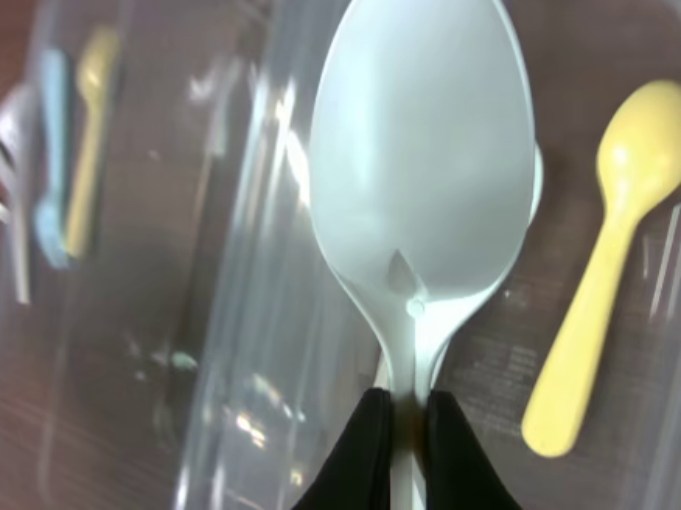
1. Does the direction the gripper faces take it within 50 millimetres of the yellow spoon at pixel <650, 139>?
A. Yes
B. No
B. No
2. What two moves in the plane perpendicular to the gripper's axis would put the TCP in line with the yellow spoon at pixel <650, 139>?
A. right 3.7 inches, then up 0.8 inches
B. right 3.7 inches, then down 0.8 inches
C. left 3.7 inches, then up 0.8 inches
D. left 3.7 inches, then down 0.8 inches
A. right 3.7 inches, then up 0.8 inches
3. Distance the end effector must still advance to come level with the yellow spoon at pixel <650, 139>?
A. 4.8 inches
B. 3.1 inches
A. 4.8 inches
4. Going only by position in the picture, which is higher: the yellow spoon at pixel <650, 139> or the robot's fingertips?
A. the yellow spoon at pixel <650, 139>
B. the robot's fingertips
A. the yellow spoon at pixel <650, 139>
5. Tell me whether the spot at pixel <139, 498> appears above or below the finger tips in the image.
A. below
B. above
A. below
